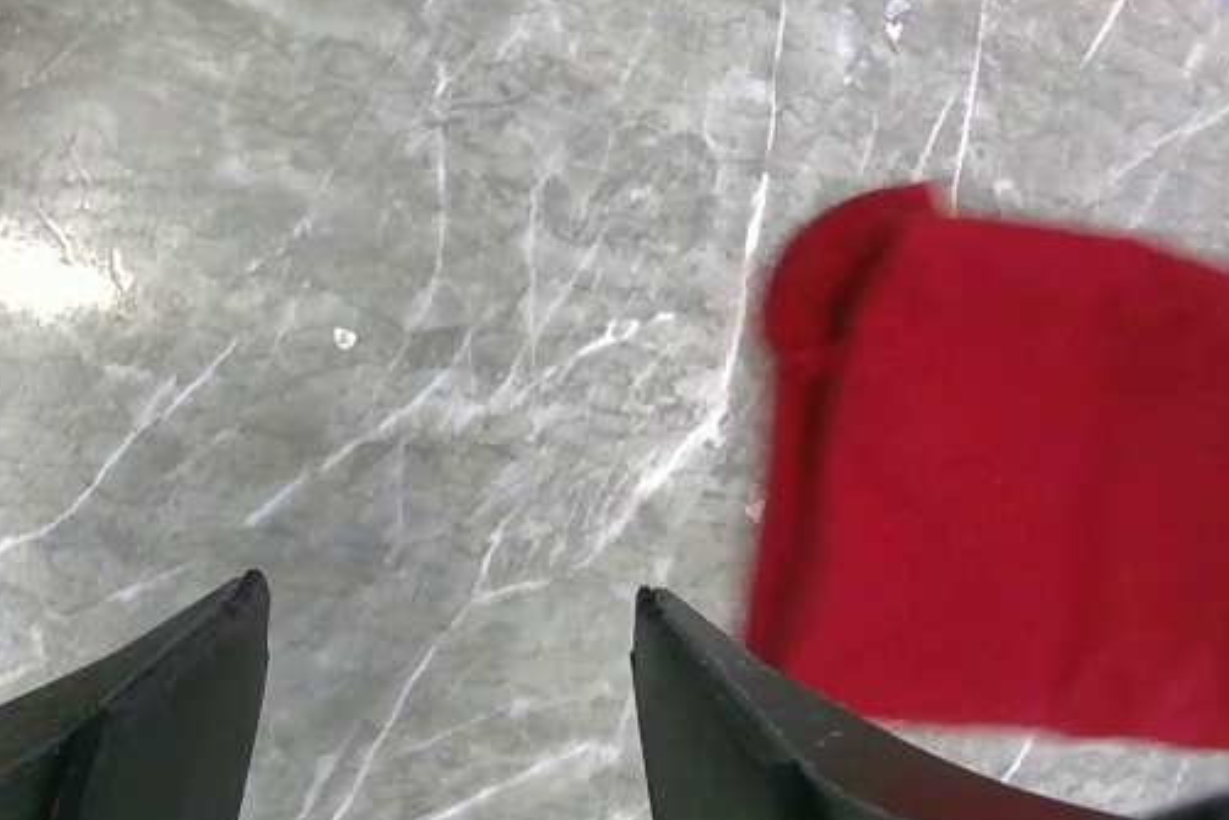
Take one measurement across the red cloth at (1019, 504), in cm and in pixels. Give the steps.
Physical span ~ 22.5 cm
Edge pixels: (1008, 725), (1035, 227)
Span in the image = sqrt((1035 - 1008)**2 + (725 - 227)**2) = 499 px
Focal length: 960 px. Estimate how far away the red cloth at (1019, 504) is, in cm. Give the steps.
Distance from the camera = focal length * physical span / span in the image = 960 * 22.5 / 499 = 43.3 cm
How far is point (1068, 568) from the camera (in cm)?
41.8
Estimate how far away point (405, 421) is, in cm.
31.9
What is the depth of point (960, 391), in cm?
39.4
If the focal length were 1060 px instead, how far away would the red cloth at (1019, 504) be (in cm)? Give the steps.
Distance from the camera = focal length * physical span / span in the image = 1060 * 22.5 / 499 = 47.8 cm
